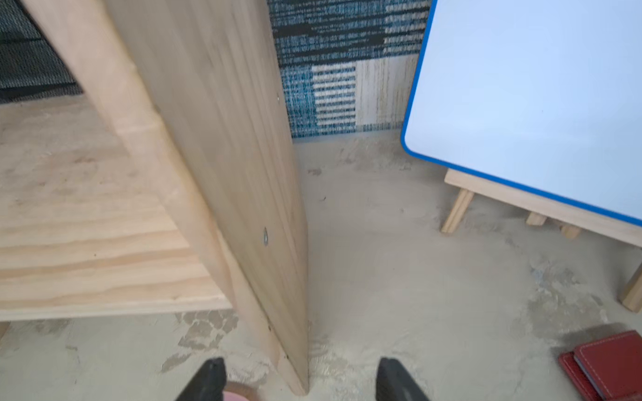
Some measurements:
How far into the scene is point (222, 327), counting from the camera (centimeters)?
Around 35.9 centimeters
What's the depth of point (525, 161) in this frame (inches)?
Around 13.0 inches
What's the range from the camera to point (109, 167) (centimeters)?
Around 21.8 centimeters
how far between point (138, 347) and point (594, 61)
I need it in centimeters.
Around 52.2 centimeters
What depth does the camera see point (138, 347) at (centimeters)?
Around 35.0 centimeters
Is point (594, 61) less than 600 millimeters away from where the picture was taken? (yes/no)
Yes
